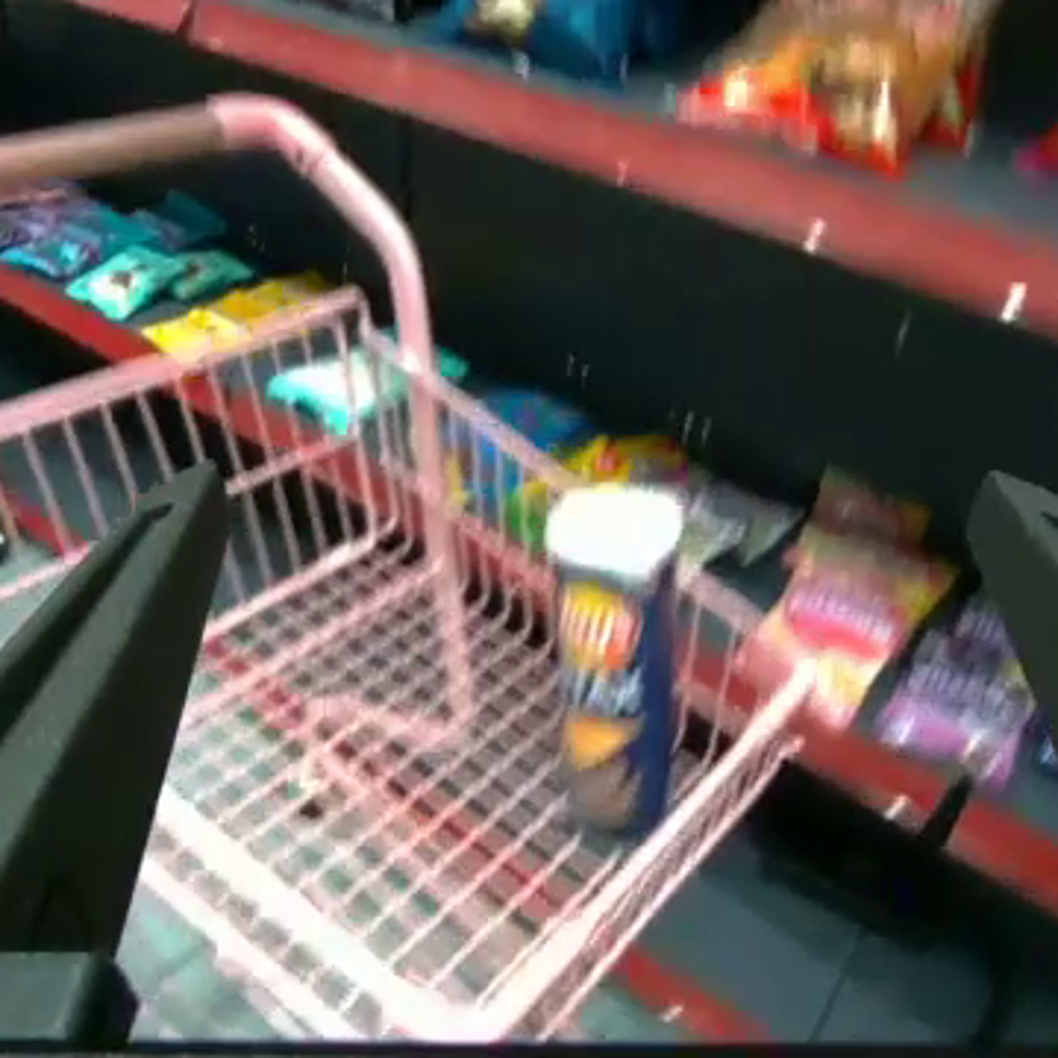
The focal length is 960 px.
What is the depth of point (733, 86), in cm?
65.3
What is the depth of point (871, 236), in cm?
59.2
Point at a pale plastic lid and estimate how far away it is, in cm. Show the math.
Position in the image: (615, 524)
Edge pixels: (545, 533), (680, 533)
Span in the image = 680 − 545 = 135 px
Actual span ≈ 6.6 cm
Depth = focal length × actual span / span in the image = 960 × 6.6 / 135 = 46.9 cm
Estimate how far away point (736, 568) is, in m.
0.933
